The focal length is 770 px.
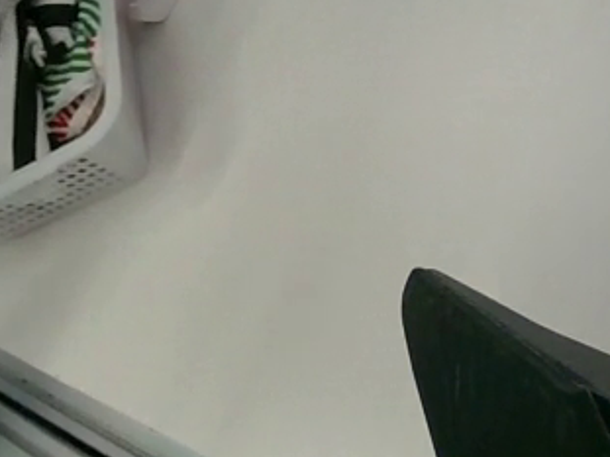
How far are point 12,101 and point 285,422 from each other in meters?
0.324

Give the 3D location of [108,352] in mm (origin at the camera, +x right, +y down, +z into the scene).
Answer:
(-149, 94, 575)

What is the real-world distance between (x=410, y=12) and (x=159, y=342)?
316 mm

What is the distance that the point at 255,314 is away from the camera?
54.2 centimetres

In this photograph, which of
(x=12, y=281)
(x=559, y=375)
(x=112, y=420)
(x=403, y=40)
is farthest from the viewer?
(x=12, y=281)

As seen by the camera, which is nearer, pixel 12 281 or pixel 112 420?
pixel 112 420

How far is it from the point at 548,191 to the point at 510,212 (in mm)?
26

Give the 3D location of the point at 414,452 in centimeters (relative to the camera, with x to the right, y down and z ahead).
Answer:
(6.2, 12.8, 46.3)

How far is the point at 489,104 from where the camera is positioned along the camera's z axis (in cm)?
54.2

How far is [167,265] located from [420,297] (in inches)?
18.04

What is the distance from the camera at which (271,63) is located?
637 millimetres

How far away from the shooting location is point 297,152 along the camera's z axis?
1.930ft

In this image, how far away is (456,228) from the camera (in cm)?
51.2

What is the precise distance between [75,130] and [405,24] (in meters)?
0.271

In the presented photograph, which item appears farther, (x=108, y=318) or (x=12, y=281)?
(x=12, y=281)

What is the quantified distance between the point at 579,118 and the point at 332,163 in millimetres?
166

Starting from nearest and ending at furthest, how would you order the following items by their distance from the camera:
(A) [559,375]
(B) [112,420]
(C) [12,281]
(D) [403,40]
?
(A) [559,375]
(B) [112,420]
(D) [403,40]
(C) [12,281]

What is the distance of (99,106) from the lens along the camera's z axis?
0.595 m

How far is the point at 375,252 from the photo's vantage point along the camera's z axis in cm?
52.7

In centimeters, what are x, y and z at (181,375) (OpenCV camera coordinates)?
(-8.8, 10.4, 54.3)

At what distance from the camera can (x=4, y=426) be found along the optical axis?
22.97 inches

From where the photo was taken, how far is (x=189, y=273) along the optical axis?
0.579 metres

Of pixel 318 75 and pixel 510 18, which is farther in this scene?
pixel 318 75
